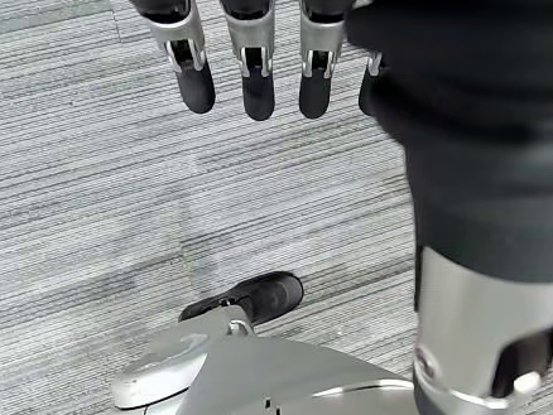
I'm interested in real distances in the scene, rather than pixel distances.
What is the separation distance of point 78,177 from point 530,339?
624mm

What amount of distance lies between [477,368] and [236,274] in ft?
1.698

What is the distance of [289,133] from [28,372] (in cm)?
48.0

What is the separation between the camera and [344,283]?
60.3cm

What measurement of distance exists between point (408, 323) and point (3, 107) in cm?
67.3

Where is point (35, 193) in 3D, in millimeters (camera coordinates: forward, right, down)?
(594, -338, -21)

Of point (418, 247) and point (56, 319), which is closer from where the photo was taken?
point (418, 247)

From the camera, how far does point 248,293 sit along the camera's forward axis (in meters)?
0.573

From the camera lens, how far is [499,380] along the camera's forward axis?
8.4 centimetres

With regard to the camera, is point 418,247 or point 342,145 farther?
point 342,145

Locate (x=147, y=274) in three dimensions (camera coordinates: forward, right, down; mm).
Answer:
(576, -179, 93)

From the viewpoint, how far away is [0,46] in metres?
0.601

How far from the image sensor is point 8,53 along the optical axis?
0.601m

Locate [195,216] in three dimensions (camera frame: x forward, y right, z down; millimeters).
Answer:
(598, -119, 12)

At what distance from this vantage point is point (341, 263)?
0.605 metres

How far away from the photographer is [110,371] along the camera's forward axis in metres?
0.560

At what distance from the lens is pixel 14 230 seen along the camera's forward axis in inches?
23.14

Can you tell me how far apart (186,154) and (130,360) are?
0.967 feet

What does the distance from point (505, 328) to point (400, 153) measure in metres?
0.580

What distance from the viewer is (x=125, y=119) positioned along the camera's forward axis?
1.988 feet

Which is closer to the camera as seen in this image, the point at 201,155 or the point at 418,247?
the point at 418,247
